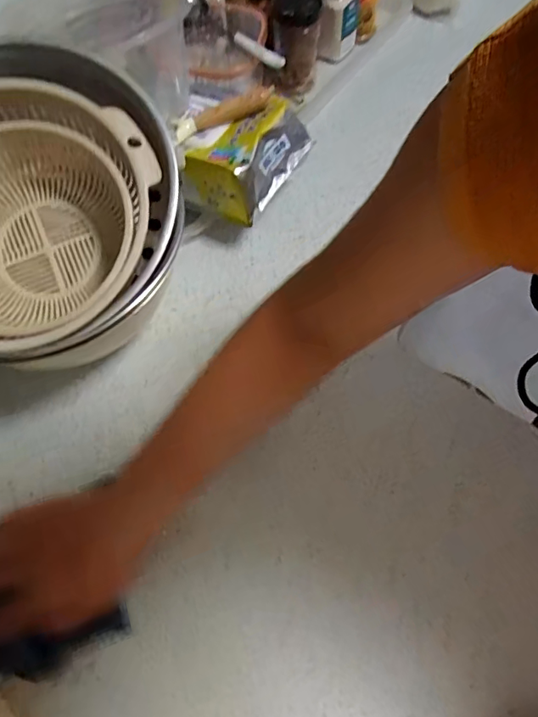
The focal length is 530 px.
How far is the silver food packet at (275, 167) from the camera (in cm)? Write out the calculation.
Edge pixels: (291, 110), (250, 224)
Physical size ≈ 12.5 cm
Apparent size = √((291 − 250)² + (224 − 110)²) = 121 px
Depth = focal length × physical size / apparent size = 530 × 12.5 / 121 = 54.8 cm
